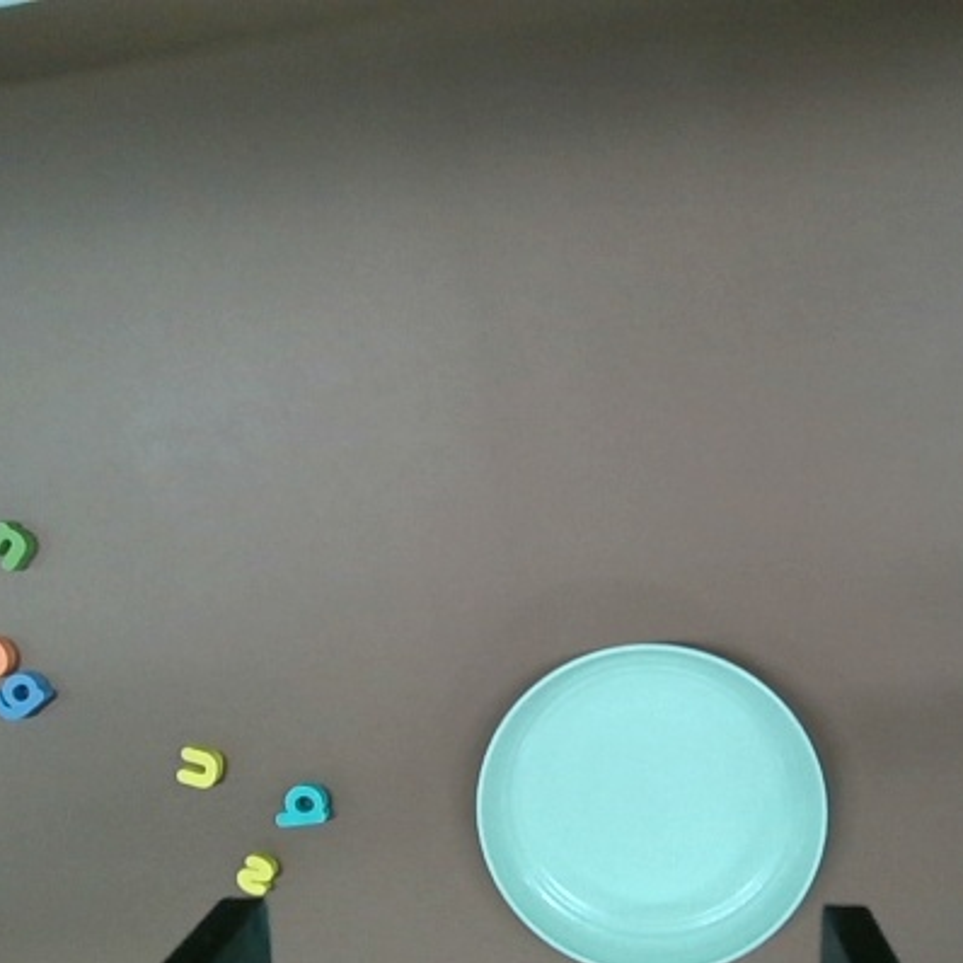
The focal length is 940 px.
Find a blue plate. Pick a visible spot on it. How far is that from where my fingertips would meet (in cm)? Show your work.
Where the fingertips would meet: pixel (554, 925), depth ≈ 16.4 cm
Blue plate: pixel (649, 799), depth ≈ 54.7 cm
Ahead = object depth − fingertip depth = 54.7 − 16.4 = 38.3 cm
Right of the fingertips ≈ 3.1 cm
Down from the fingertips ≈ 6.6 cm
Straight-line distance = √(ahead² + right² + down²) = √(38.3² + 3.1² + 6.6²) = 39.0 cm
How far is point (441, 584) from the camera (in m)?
0.541
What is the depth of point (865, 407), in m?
0.509
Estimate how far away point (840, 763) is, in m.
0.538
